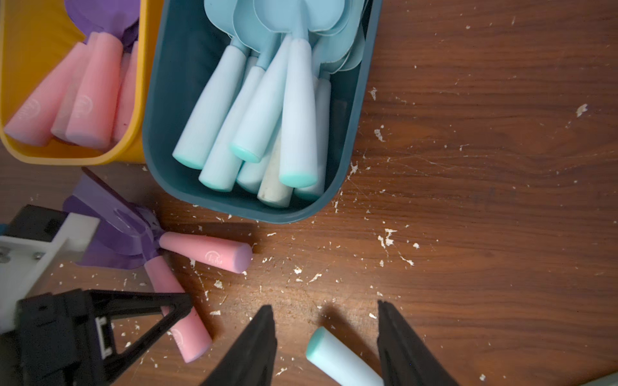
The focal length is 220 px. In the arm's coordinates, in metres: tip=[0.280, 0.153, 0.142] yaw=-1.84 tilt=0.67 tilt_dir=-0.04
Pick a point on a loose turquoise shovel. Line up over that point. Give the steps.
Loose turquoise shovel: pixel (341, 359)
Spot straight below the gripper: (339, 273)
Error right in the image ≈ 0.002 m
Error up in the image ≈ -0.064 m
Image right, in the arm's axes = (cos(yaw), sin(yaw)) = (cos(-1.84), sin(-1.84)) = (-0.266, -0.964)
Image up, in the arm's axes = (-sin(yaw), cos(yaw)) = (0.964, -0.266)
Move = error right · image right + error up · image up = 0.002 · (-0.266, -0.964) + (-0.064) · (0.964, -0.266) = (-0.062, 0.015) m
Goal = tip + move = (0.280, 0.153) + (-0.062, 0.015) = (0.218, 0.168) m
Length of the move = √((-0.062)² + 0.015²) = 0.064 m
Lined up already (within 0.02 m)? 0.064 ≥ 0.02, so no
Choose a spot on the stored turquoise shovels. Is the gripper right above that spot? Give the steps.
Stored turquoise shovels: pixel (267, 100)
Spot straight below the gripper: (339, 273)
Error right in the image ≈ -0.052 m
Error up in the image ≈ 0.136 m
Image right, in the arm's axes = (cos(yaw), sin(yaw)) = (cos(-1.84), sin(-1.84)) = (-0.266, -0.964)
Image up, in the arm's axes = (-sin(yaw), cos(yaw)) = (0.964, -0.266)
Move = error right · image right + error up · image up = -0.052 · (-0.266, -0.964) + 0.136 · (0.964, -0.266) = (0.145, 0.014) m
Goal = tip + move = (0.280, 0.153) + (0.145, 0.014) = (0.425, 0.167) m
Length of the move = √(0.145² + 0.014²) = 0.146 m
Lined up (within 0.02 m)? 0.146 ≥ 0.02, so no
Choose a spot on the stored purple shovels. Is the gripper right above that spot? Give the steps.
Stored purple shovels: pixel (96, 94)
Spot straight below the gripper: (339, 273)
Error right in the image ≈ -0.233 m
Error up in the image ≈ 0.161 m
Image right, in the arm's axes = (cos(yaw), sin(yaw)) = (cos(-1.84), sin(-1.84)) = (-0.266, -0.964)
Image up, in the arm's axes = (-sin(yaw), cos(yaw)) = (0.964, -0.266)
Move = error right · image right + error up · image up = -0.233 · (-0.266, -0.964) + 0.161 · (0.964, -0.266) = (0.217, 0.182) m
Goal = tip + move = (0.280, 0.153) + (0.217, 0.182) = (0.497, 0.335) m
Length of the move = √(0.217² + 0.182²) = 0.283 m
Lined up (within 0.02 m)? 0.283 ≥ 0.02, so no
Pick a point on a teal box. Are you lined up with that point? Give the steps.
Teal box: pixel (180, 100)
Spot straight below the gripper: (339, 273)
Error right in the image ≈ -0.138 m
Error up in the image ≈ 0.147 m
Image right, in the arm's axes = (cos(yaw), sin(yaw)) = (cos(-1.84), sin(-1.84)) = (-0.266, -0.964)
Image up, in the arm's axes = (-sin(yaw), cos(yaw)) = (0.964, -0.266)
Move = error right · image right + error up · image up = -0.138 · (-0.266, -0.964) + 0.147 · (0.964, -0.266) = (0.178, 0.094) m
Goal = tip + move = (0.280, 0.153) + (0.178, 0.094) = (0.458, 0.247) m
Length of the move = √(0.178² + 0.094²) = 0.201 m
Lined up (within 0.02 m)? 0.201 ≥ 0.02, so no
